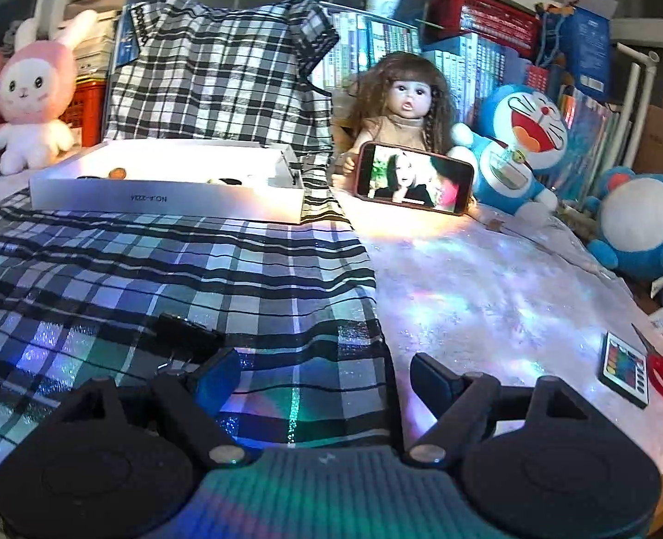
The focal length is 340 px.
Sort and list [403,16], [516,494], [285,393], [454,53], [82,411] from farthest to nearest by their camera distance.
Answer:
[403,16] → [454,53] → [285,393] → [82,411] → [516,494]

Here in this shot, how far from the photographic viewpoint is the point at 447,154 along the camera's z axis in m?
0.483

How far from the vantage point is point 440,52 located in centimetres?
51.4

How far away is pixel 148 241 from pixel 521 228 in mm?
452

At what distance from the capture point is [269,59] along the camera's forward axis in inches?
18.97

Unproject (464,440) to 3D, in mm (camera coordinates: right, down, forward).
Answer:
(28, 35, 61)

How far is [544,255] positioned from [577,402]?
1.218 ft

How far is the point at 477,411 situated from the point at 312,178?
1.354 ft

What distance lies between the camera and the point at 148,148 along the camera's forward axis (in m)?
0.450

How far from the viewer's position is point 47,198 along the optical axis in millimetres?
259

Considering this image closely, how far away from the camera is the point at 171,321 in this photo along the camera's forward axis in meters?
0.167

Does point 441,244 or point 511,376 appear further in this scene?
point 441,244

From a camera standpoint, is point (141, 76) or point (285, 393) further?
point (141, 76)

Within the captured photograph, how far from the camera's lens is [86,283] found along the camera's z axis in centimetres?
18.3

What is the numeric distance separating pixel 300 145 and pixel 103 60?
41.8 centimetres

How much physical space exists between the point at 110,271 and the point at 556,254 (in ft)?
1.566

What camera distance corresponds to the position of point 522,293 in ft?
0.919

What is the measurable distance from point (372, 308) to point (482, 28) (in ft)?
2.096

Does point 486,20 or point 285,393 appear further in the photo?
point 486,20

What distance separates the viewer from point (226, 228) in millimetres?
291

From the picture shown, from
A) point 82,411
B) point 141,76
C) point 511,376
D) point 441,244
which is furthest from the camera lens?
point 141,76

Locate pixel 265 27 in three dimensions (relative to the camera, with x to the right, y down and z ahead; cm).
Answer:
(-11.0, -40.5, 46.7)

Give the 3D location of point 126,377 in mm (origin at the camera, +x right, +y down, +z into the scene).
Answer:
(-98, 52, 138)
